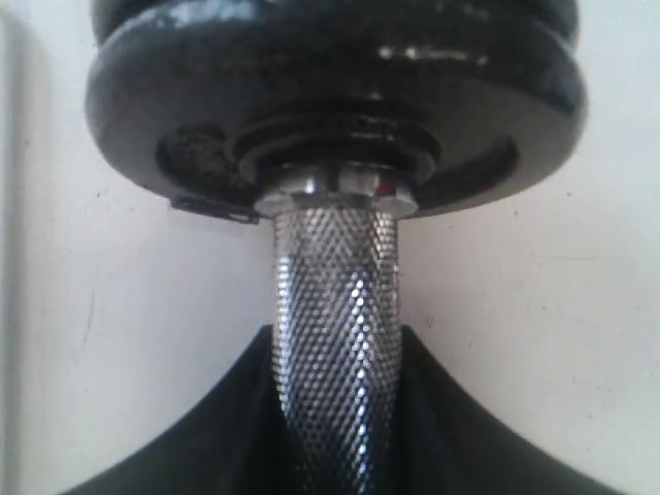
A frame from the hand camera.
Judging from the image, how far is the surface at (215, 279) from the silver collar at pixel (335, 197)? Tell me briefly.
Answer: It's about 7 cm.
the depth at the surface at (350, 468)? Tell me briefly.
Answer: Estimated at 8 cm.
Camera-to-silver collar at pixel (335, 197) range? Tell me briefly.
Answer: I'd estimate 8 cm.
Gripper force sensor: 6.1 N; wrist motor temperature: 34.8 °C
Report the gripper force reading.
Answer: 6.1 N
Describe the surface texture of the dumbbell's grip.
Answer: It has a knurled, crosshatched texture of small raised bumps.
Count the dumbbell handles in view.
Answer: One handle
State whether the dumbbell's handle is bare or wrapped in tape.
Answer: The handle is bare.
